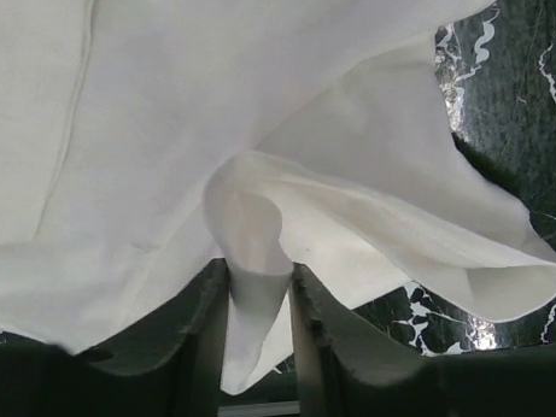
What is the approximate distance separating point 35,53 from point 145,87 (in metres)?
0.043

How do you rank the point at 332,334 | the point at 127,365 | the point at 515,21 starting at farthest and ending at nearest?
the point at 515,21 → the point at 332,334 → the point at 127,365

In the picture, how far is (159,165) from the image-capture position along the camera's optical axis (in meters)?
0.200

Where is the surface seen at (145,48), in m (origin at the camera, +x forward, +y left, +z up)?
(0.178, 0.050, 0.061)

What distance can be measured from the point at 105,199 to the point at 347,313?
0.483 ft

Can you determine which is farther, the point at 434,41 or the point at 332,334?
the point at 434,41

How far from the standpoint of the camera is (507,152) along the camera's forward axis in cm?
18.1

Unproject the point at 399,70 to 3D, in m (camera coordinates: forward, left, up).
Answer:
(0.163, -0.042, 0.047)

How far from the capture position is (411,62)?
0.161 meters

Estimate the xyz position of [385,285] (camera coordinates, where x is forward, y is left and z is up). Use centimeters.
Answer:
(20.6, -4.7, -3.3)

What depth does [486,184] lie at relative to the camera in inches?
6.50

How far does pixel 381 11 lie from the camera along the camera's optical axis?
0.523 feet

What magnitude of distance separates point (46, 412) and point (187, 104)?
162mm

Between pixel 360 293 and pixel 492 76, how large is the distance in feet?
0.336

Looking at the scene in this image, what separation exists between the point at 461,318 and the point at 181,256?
5.24 inches

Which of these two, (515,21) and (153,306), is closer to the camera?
(515,21)

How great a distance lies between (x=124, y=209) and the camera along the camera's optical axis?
21.3 cm

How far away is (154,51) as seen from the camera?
17.8 centimetres

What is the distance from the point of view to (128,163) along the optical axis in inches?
7.93

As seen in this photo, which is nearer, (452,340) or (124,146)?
(124,146)

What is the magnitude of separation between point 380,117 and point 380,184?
2.4 cm

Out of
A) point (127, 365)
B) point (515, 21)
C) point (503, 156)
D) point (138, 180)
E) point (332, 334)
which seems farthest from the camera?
point (138, 180)

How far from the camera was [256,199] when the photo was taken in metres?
0.156
